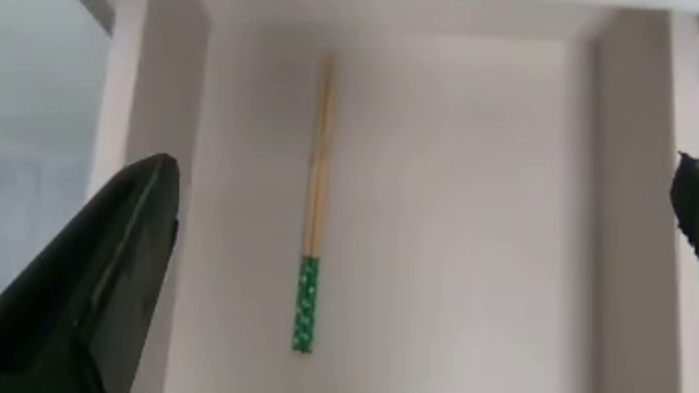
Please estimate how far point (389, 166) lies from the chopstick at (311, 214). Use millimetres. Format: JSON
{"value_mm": 75}
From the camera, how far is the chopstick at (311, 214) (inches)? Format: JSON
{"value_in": 20.7}
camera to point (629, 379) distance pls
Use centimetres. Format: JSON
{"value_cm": 43.1}
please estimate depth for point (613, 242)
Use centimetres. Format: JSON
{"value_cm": 46.9}
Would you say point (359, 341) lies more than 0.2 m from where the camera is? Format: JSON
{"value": true}
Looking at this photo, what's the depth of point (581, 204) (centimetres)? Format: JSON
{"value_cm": 50.8}
